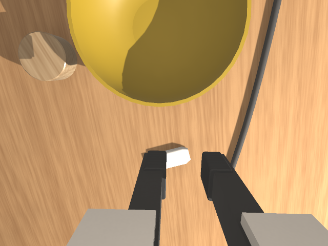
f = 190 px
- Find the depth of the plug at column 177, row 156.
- 21.6 centimetres
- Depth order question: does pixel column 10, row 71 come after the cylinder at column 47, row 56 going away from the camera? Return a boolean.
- true
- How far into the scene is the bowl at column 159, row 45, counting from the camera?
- 19.1 centimetres
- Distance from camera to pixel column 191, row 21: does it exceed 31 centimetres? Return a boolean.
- false
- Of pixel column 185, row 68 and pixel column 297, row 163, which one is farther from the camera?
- pixel column 297, row 163
